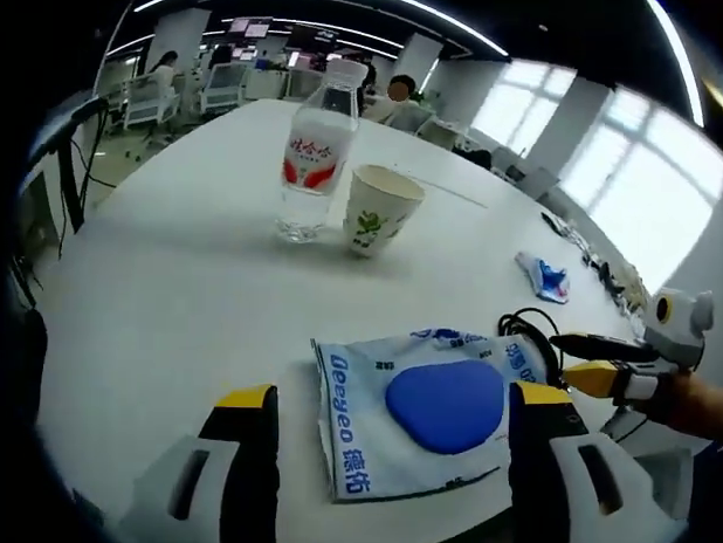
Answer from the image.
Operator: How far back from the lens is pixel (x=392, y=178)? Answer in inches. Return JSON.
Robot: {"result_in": 9.8}
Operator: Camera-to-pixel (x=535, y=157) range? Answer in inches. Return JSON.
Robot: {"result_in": 92.5}
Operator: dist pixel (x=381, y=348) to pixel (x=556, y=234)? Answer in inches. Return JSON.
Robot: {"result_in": 41.7}
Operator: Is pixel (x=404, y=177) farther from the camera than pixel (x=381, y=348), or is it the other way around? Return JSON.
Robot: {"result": "pixel (x=404, y=177)"}
